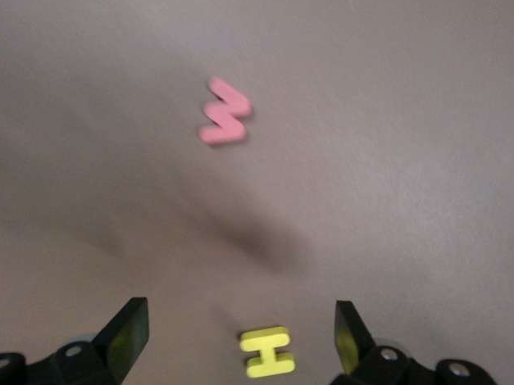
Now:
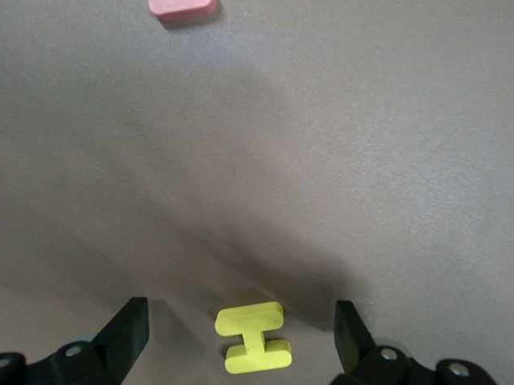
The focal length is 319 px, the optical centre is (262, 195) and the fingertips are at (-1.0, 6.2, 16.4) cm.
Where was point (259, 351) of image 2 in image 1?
[271, 361]
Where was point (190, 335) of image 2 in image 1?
[220, 351]
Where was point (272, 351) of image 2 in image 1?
[281, 360]
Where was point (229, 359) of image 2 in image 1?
[249, 367]
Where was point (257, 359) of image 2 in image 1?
[269, 366]
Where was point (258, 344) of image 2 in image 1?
[271, 356]
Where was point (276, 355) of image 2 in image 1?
[283, 364]
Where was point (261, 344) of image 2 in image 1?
[272, 356]
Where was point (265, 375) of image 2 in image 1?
[276, 378]
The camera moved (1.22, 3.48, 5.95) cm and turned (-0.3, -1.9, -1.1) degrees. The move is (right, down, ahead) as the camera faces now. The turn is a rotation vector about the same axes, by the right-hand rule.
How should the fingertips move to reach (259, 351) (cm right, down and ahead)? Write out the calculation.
Match in image 1: (271, 361)
Lens distortion: small
With the camera's turn undone = (271, 361) rotated by (0.3, 1.9, 1.1) degrees = (278, 359)
Disparity in x = 278 - 259 = 19 px
Pixels from centre = 278 - 262 = 16 px
Depth = (focal length * move right - pixels from centre * move ahead) / disparity = (319 * 1.22 - 16 * 5.95) / 19 = (389.18 - 95.2) / 19 = 293.98 / 19 = 15.5 cm
Right of the camera = (x - centre x) * depth / focal length = (259 - 262) * 15.5 / 319 = -0.1 cm
Down from the camera = (y - centre y) * depth / focal length = (351 - 195) * 15.5 / 319 = 7.6 cm
Offset = (right, down, depth) - fingertips = (-0.1, 7.6, 15.5) - (-1.0, 6.2, 16.4) = (0.9, 1.4, -0.9) cm
Between the fingers? maybe
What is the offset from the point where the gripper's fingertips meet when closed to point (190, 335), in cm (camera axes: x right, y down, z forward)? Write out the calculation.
Match in image 1: (220, 351)
Lens distortion: small
With the camera's turn undone = (220, 351) rotated by (0.3, 1.9, 1.1) degrees = (228, 348)
Disparity in x = 228 - 190 = 38 px
Pixels from centre = 228 - 262 = -34 px
Depth = (focal length * move right - pixels from centre * move ahead) / disparity = (319 * 1.22 - (-34) * 5.95) / 38 = (389.18 - (-202.3)) / 38 = 591.48 / 38 = 15.6 cm
Right of the camera = (x - centre x) * depth / focal length = (190 - 262) * 15.6 / 319 = -3.5 cm
Down from the camera = (y - centre y) * depth / focal length = (335 - 195) * 15.6 / 319 = 6.8 cm
Offset = (right, down, depth) - fingertips = (-3.5, 6.8, 15.6) - (-1.0, 6.2, 16.4) = (-2.5, 0.6, -0.8) cm
Between the fingers? maybe
